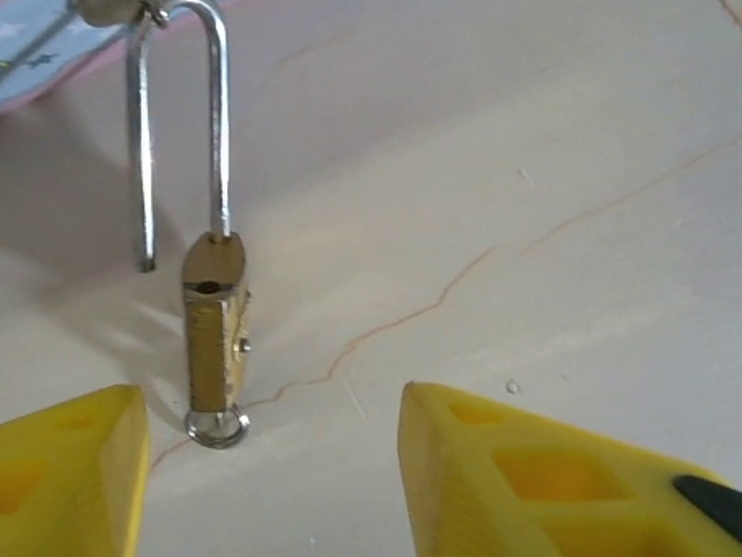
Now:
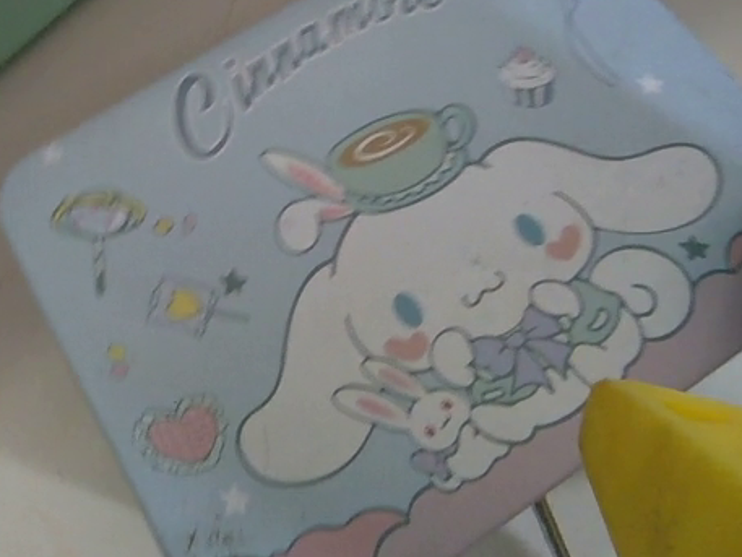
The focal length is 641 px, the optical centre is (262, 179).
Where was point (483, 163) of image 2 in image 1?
out of view
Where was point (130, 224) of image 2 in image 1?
out of view
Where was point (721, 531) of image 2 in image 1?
on the gripper
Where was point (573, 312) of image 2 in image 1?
out of view
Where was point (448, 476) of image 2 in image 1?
out of view
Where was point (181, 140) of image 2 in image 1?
out of view
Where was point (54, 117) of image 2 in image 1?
out of view
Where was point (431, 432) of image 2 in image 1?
out of view
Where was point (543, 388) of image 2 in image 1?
out of view
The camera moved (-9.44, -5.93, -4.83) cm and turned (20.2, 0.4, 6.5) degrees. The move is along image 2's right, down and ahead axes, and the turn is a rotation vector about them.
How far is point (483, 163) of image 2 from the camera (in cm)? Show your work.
In image 1: out of view, so can't triangulate
Depth ≈ 15.5 cm
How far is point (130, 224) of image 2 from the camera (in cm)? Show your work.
In image 1: out of view, so can't triangulate
Depth ≈ 15.6 cm
